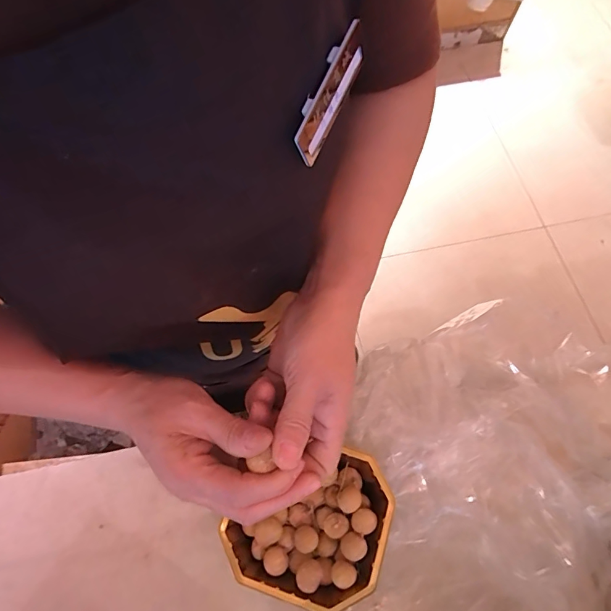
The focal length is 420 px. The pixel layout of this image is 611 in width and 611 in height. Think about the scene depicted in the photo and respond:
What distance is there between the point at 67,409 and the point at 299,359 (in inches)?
6.63

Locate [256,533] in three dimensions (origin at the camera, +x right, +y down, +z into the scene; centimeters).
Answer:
(-4.8, 22.5, 41.4)

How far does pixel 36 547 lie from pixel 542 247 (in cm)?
162.5

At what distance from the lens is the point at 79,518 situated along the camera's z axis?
1.476 ft

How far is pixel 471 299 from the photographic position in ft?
4.700

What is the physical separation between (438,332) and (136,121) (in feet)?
1.394

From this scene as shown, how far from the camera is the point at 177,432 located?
25.5 cm

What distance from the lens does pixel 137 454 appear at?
485 mm

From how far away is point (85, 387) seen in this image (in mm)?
290

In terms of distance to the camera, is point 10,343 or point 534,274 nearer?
point 10,343

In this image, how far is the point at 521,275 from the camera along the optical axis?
4.796ft

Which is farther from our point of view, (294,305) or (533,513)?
(533,513)

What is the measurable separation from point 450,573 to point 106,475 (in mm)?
377

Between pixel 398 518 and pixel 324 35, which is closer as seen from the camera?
pixel 324 35

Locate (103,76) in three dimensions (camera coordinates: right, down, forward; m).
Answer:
(-0.077, -0.088, 0.162)

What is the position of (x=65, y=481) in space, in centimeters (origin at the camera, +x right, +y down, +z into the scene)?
(-26.4, 19.4, 46.2)

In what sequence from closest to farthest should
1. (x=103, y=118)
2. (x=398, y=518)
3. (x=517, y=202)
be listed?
(x=103, y=118), (x=398, y=518), (x=517, y=202)

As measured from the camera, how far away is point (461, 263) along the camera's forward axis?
150.8 centimetres

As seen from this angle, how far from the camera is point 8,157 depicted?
171 millimetres

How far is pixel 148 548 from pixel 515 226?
1.584 m

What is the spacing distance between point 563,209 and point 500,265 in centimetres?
33.8

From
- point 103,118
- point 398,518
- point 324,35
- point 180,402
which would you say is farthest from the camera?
point 398,518

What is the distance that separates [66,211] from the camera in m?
0.194
